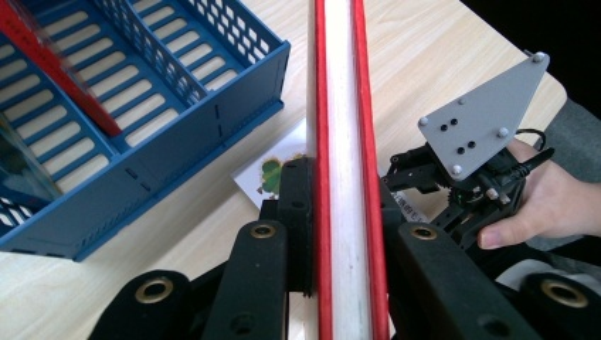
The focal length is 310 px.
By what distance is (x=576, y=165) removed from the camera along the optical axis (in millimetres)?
1182

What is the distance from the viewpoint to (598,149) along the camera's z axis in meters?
1.221

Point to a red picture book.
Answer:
(343, 106)

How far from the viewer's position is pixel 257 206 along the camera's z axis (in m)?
0.293

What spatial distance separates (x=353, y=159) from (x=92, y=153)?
0.307m

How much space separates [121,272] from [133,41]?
9.07 inches

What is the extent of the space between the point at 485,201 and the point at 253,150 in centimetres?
21.7

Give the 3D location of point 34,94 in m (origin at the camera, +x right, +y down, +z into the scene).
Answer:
(-0.269, -0.076, 0.310)

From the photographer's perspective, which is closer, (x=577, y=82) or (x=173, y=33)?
(x=173, y=33)

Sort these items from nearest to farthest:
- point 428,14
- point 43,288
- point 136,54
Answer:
point 43,288 → point 136,54 → point 428,14

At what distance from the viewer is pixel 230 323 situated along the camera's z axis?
0.163 ft

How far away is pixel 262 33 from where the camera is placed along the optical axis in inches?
11.12

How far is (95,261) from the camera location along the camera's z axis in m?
0.268

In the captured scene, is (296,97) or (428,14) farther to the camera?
(428,14)

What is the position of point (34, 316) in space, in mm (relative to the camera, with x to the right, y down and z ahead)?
(-214, 120, 248)

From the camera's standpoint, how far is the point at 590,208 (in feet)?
0.765

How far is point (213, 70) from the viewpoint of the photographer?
0.353 m

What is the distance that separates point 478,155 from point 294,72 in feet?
0.788

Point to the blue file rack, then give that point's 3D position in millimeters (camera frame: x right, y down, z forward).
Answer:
(142, 121), at (-162, -50, 316)
